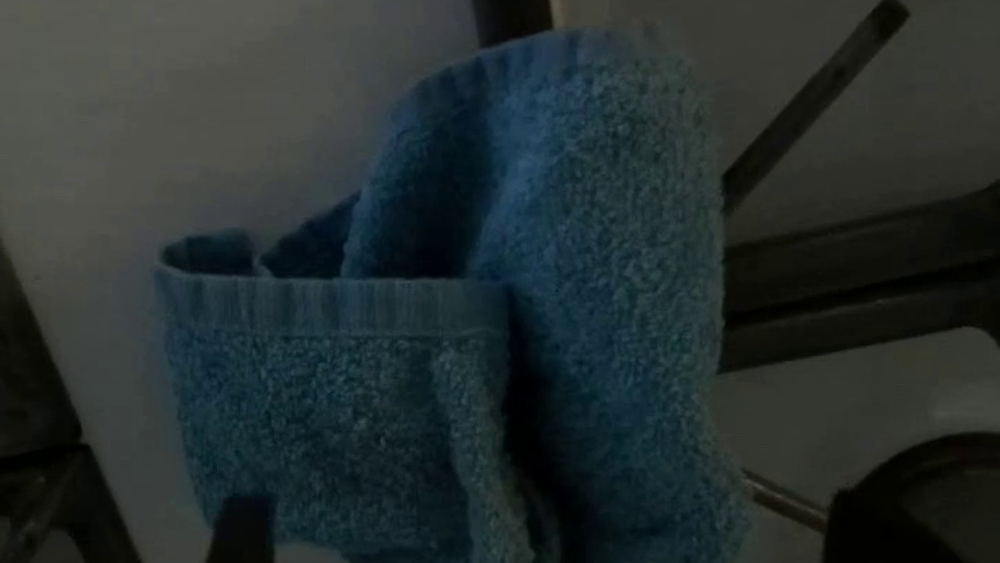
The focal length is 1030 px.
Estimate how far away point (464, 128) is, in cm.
25.0
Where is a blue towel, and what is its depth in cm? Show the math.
Position in the image: (446, 364)
Edge pixels: (179, 412), (720, 310)
Span in the image = sqrt((720 - 179)^2 + (412 - 310)^2) = 551 px
Real span: about 14.3 cm
Distance from the camera = focal length * real span / span in the image = 1030 * 14.3 / 551 = 26.7 cm
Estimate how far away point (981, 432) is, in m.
0.331
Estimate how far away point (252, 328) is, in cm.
26.3
